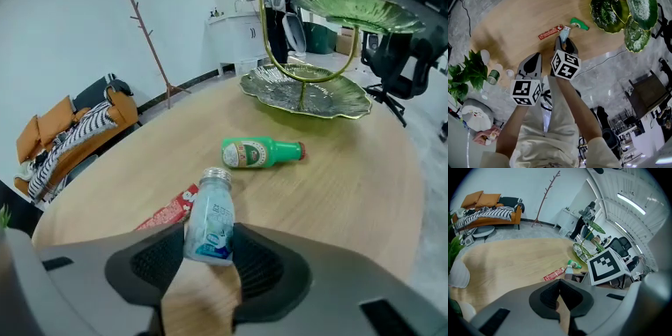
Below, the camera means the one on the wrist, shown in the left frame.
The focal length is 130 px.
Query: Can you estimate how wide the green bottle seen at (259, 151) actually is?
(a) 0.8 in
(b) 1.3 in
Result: b
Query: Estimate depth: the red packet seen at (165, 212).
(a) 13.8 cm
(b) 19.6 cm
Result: a
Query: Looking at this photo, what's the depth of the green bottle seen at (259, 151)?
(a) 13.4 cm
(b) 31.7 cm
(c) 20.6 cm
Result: a
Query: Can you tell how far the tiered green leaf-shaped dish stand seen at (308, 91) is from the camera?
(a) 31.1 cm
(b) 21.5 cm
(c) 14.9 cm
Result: b
